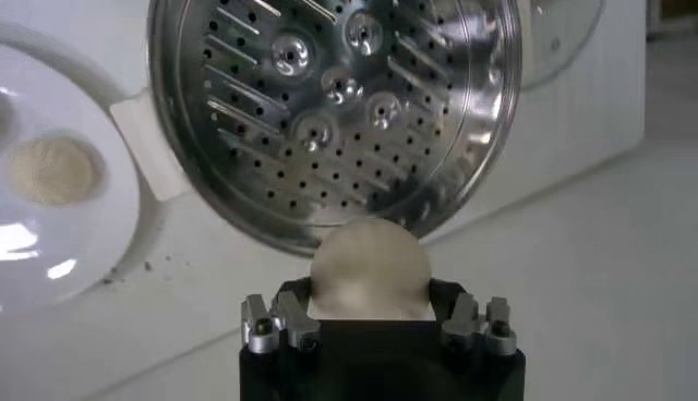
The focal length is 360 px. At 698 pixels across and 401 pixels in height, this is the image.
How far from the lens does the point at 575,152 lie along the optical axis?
631mm

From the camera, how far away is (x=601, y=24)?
56.4 cm

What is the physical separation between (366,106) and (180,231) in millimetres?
320

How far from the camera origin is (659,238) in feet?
1.549

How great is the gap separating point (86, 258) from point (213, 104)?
12.22 inches

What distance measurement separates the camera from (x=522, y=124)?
58.4 cm

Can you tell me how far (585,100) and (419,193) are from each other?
16.67 inches

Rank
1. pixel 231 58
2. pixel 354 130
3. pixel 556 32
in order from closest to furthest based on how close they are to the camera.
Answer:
pixel 231 58 < pixel 354 130 < pixel 556 32

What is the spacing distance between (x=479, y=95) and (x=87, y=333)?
605 mm

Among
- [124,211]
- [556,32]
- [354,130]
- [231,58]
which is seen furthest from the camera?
[556,32]

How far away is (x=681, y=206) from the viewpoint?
515 millimetres

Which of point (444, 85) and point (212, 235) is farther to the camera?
point (212, 235)

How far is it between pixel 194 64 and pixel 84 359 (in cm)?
48.1

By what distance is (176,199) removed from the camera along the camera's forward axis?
1.573 feet

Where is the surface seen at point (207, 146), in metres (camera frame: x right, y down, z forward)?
(-0.132, -0.051, 0.324)

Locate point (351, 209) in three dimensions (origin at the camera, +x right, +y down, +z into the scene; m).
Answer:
(-0.001, 0.008, 0.386)

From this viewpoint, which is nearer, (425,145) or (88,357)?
(425,145)

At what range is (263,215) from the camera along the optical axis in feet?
1.134

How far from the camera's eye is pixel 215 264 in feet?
1.713

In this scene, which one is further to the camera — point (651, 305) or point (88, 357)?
point (88, 357)

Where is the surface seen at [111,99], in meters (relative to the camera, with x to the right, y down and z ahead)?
(-0.289, -0.123, 0.424)

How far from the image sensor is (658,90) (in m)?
0.908

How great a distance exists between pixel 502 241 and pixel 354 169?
312 mm
